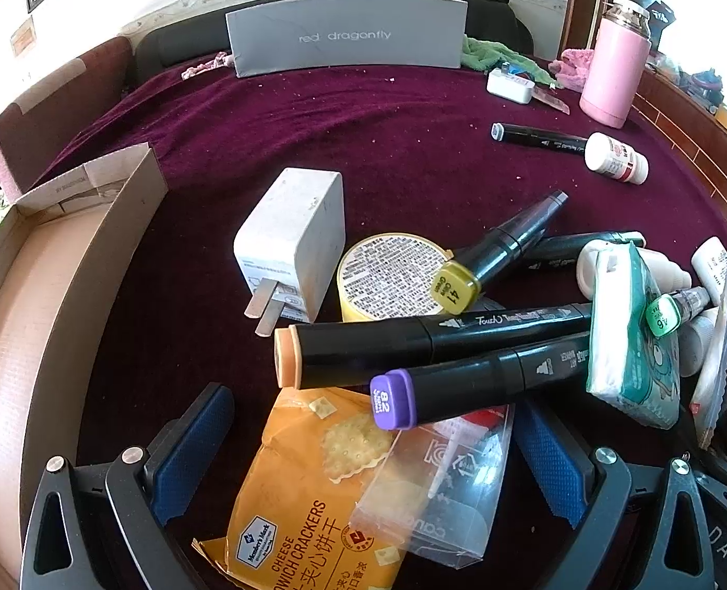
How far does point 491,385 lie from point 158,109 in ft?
1.42

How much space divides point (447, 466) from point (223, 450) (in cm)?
7.6

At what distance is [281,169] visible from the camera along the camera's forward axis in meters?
0.18

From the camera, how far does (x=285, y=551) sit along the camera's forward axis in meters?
0.06

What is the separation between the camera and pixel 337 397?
3.50 inches

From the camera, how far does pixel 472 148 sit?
0.20m

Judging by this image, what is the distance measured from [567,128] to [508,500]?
324 mm

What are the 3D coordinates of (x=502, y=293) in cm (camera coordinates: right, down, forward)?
(6.1, -0.1, 13.2)

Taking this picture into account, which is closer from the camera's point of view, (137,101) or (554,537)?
(554,537)

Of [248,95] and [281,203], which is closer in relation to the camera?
[281,203]

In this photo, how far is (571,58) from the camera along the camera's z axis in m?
0.31

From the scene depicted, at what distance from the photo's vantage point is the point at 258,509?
0.226 ft

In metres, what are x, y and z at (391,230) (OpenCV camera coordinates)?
(0.014, -0.032, 0.154)

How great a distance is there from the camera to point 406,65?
1.017 feet

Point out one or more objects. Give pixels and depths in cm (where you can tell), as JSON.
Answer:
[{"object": "orange-capped marker", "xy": [417, 342], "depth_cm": 8.2}, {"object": "cardboard box", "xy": [52, 277]}, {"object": "purple-capped marker", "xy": [469, 387], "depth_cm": 6.8}, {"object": "orange cheese cracker packet", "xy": [308, 507], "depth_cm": 7.0}]

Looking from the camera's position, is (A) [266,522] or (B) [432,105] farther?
(B) [432,105]

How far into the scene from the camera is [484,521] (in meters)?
0.06

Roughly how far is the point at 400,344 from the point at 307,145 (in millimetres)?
173
